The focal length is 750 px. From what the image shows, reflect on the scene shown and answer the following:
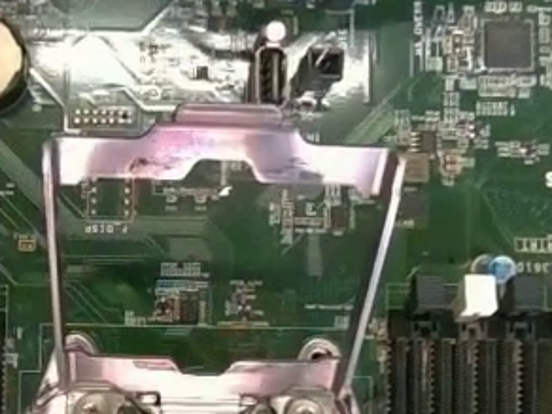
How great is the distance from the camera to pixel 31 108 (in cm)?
17.0

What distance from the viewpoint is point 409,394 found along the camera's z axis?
0.568 feet

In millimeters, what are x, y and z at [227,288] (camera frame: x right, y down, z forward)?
(-11, 19, 172)

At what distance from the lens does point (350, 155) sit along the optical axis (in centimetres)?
13.0

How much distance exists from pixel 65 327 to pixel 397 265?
0.254 ft

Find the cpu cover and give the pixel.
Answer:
(307, 165)

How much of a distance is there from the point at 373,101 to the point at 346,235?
3.2 centimetres

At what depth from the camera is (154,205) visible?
0.172 meters

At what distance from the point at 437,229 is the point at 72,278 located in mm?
85

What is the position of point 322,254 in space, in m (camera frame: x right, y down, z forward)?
(0.010, 0.011, 0.177)

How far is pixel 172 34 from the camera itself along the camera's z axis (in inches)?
7.03

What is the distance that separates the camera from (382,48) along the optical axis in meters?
0.187

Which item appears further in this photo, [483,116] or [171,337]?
[483,116]

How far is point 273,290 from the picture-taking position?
6.83 inches

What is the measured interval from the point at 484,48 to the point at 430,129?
2.4 centimetres

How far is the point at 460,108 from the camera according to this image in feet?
0.615
